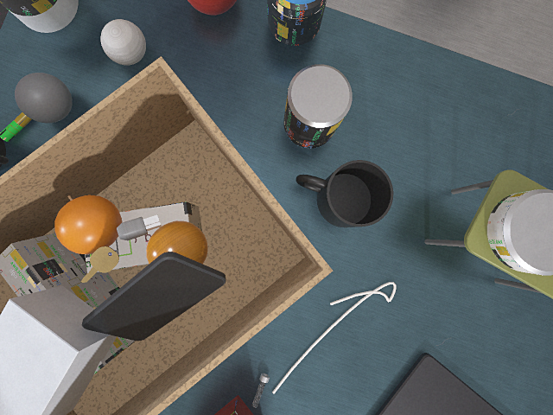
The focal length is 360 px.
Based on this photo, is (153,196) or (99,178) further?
(153,196)

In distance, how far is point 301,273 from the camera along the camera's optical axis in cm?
40.4

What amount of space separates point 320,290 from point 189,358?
0.190 meters

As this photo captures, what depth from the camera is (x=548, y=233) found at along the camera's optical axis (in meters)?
0.353

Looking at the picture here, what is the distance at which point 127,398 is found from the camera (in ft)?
1.586

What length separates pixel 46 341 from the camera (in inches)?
13.07

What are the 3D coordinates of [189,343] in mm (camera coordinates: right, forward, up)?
(-118, 490, -184)

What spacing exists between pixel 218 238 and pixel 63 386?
23.6cm

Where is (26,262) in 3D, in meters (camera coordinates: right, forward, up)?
(-0.275, 0.397, -0.060)

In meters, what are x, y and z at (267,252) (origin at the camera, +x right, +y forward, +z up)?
(-0.013, 0.501, -0.063)

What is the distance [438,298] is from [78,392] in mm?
458

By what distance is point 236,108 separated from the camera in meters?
0.517

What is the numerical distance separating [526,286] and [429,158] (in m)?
0.203

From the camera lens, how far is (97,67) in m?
0.516

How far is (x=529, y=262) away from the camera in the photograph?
0.350 m

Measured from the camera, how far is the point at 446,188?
0.515m

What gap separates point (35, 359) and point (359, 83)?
19.88 inches

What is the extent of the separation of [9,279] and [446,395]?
558 mm

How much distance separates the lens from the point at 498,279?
501 millimetres

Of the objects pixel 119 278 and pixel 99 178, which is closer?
pixel 99 178
